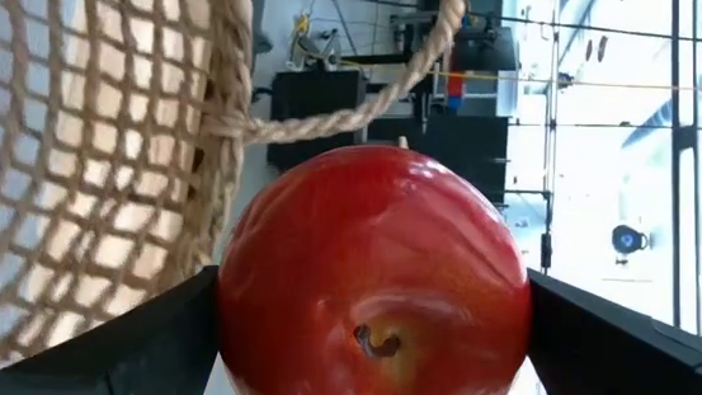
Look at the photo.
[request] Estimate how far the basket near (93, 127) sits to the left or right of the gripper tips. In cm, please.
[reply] Maybe 16.2cm left.
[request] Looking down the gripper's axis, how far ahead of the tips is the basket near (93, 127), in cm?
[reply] Estimated 16.1cm.
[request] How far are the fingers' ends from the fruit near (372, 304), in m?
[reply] Approximately 0.029m.
